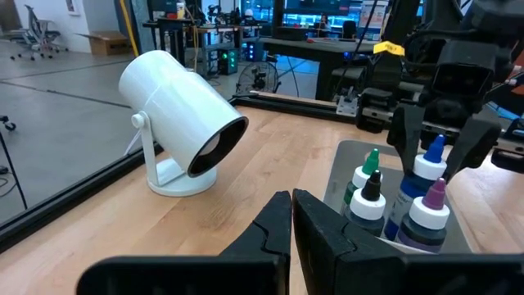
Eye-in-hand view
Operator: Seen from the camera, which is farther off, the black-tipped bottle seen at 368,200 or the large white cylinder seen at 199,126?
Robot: the large white cylinder
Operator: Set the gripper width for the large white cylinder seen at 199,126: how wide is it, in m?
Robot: around 0.098 m
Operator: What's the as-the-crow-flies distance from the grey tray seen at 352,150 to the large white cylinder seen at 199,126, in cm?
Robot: around 21.9 cm
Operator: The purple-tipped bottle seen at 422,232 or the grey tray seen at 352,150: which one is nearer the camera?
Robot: the purple-tipped bottle
